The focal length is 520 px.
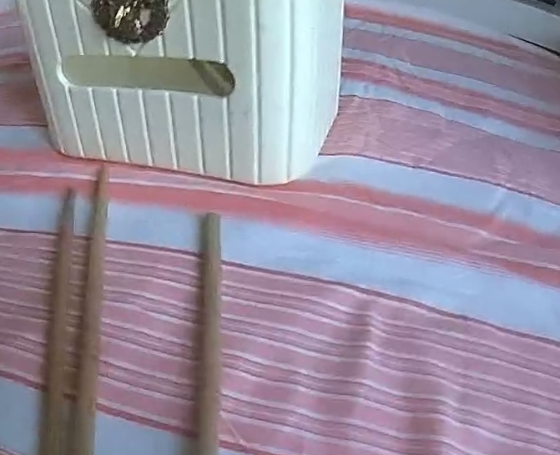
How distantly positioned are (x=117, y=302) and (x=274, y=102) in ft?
0.382

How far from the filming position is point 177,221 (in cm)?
23.8

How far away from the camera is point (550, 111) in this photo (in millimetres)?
397

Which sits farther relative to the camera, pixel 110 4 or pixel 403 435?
pixel 110 4

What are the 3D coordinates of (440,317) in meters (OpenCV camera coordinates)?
(0.067, 0.033, 0.203)

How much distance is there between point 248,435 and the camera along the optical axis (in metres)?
0.155

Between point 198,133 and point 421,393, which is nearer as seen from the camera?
point 421,393

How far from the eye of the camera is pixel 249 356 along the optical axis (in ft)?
0.592

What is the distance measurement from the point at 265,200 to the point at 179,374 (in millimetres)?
107

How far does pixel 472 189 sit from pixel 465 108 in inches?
4.62

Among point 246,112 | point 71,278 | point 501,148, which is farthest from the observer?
point 501,148

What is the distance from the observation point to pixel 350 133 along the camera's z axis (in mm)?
315

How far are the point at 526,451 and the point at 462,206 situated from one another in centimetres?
13.8

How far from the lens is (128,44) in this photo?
23.1 cm

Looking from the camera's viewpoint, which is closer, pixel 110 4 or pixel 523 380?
pixel 523 380

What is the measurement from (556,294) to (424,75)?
248 millimetres

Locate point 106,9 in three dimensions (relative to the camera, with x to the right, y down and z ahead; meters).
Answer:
(-0.074, -0.108, 0.220)

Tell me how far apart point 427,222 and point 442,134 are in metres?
0.102

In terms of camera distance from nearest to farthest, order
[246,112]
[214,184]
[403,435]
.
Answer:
[403,435] < [246,112] < [214,184]

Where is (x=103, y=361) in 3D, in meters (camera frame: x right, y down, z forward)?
(-0.064, 0.048, 0.173)

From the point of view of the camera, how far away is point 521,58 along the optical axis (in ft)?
1.684

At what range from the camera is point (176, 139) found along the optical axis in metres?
0.261

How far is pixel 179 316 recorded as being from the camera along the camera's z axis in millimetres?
193
